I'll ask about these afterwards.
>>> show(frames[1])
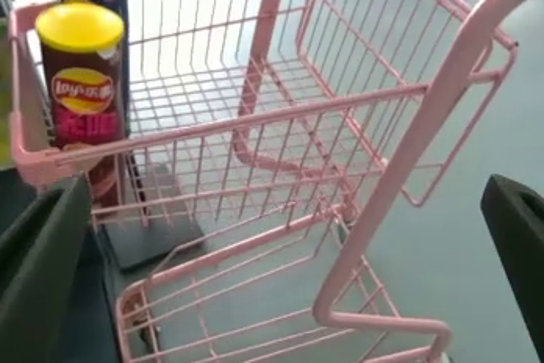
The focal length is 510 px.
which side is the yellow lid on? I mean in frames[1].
left
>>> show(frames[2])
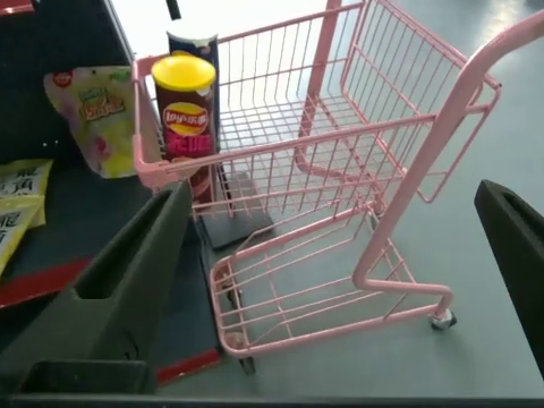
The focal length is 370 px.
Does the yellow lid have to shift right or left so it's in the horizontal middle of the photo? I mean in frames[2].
right
